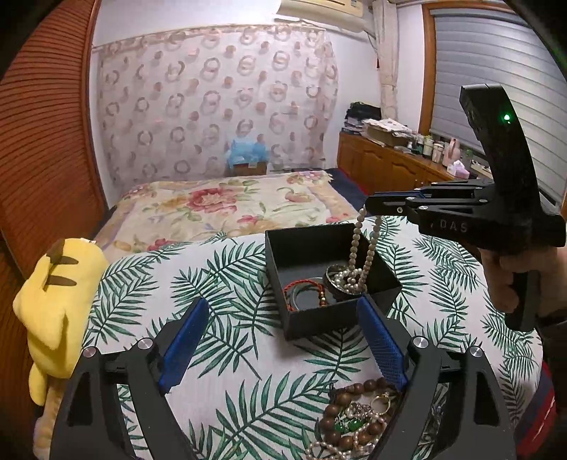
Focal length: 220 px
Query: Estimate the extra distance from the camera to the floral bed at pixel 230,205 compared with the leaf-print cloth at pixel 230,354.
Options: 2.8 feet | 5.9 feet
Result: 2.8 feet
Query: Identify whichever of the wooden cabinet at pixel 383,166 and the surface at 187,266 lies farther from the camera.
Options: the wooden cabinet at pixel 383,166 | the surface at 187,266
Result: the wooden cabinet at pixel 383,166
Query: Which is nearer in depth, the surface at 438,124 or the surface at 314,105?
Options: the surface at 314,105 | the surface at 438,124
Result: the surface at 438,124
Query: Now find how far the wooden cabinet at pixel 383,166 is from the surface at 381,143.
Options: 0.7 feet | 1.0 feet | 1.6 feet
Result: 0.7 feet
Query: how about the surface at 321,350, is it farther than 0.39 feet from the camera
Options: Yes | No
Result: Yes
